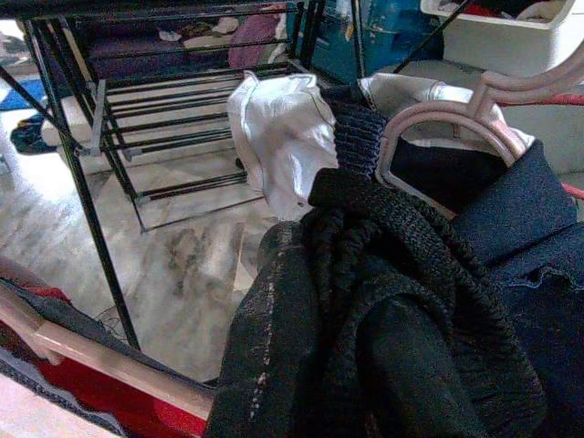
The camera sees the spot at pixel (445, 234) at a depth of 84 mm.
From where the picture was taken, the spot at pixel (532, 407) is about 91 mm away.
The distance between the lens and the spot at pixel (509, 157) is 163 mm.
